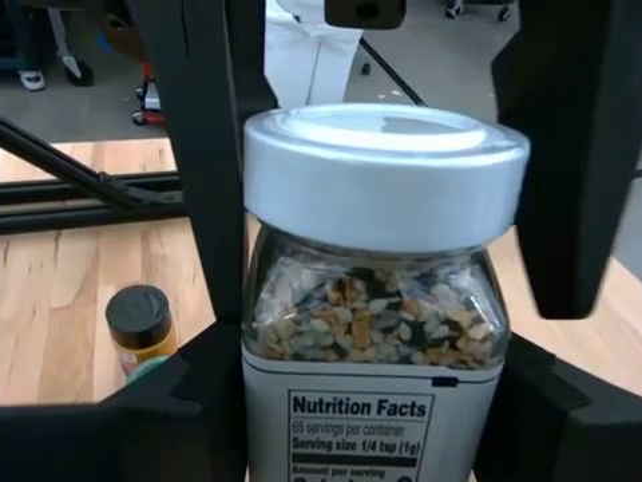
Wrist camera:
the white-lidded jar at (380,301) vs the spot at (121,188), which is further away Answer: The spot at (121,188)
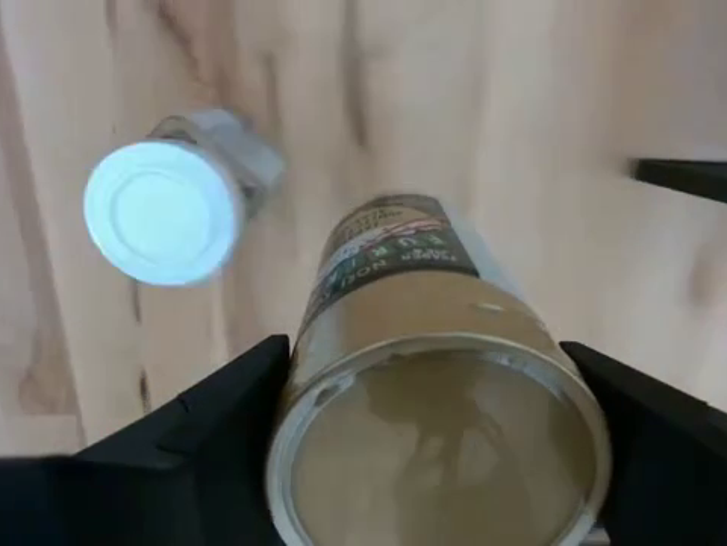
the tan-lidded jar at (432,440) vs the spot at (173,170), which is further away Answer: The spot at (173,170)
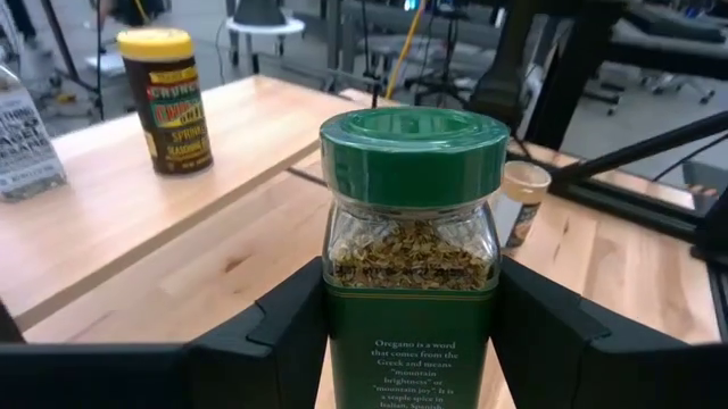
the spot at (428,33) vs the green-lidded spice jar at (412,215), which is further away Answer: The spot at (428,33)
